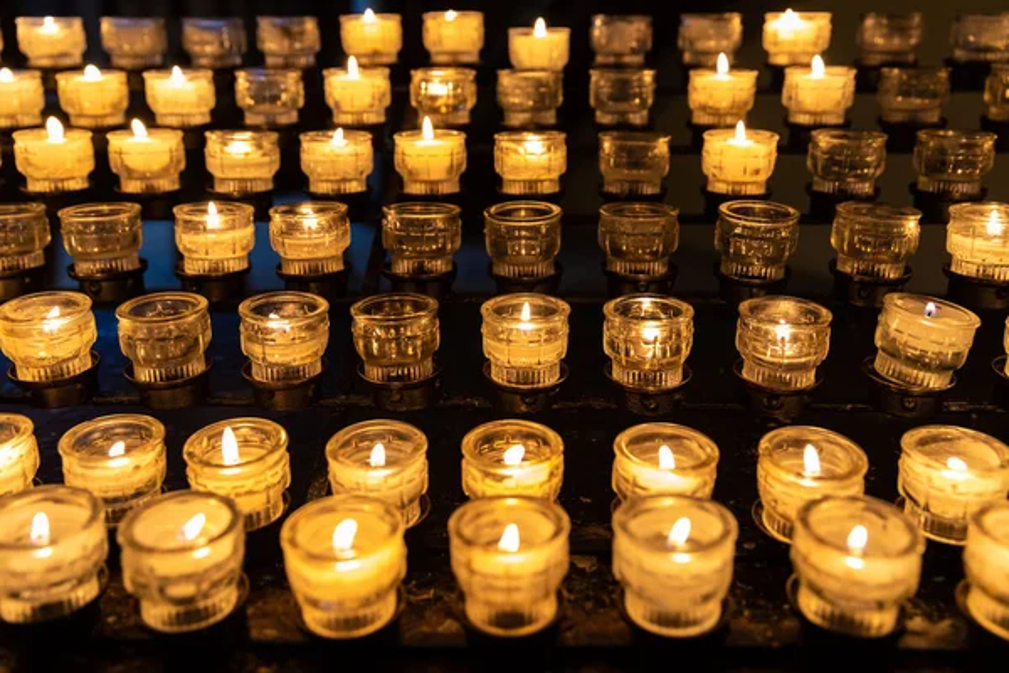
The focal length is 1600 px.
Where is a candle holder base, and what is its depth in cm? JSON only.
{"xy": [59, 387], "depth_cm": 97.2}
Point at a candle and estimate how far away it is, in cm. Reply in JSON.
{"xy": [345, 564], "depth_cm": 78.3}
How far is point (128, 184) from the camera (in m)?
1.123
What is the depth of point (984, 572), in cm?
79.6
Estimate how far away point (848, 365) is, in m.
1.227
